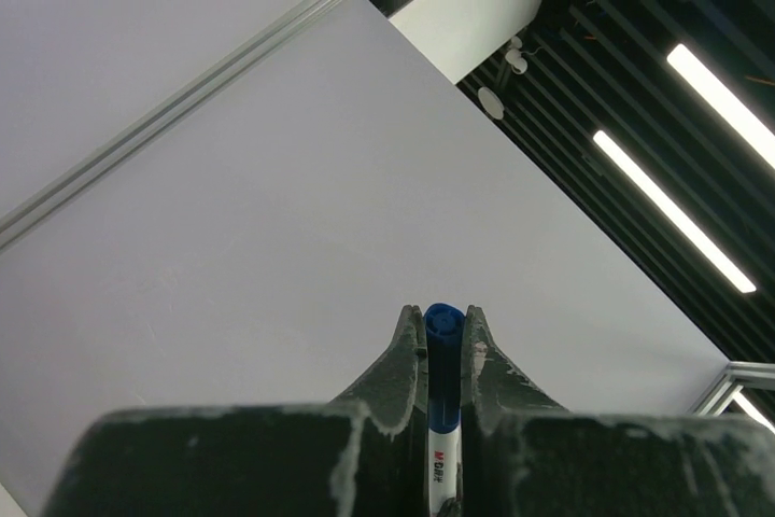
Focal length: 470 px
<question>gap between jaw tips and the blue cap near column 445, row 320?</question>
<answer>approx. 2.3cm</answer>
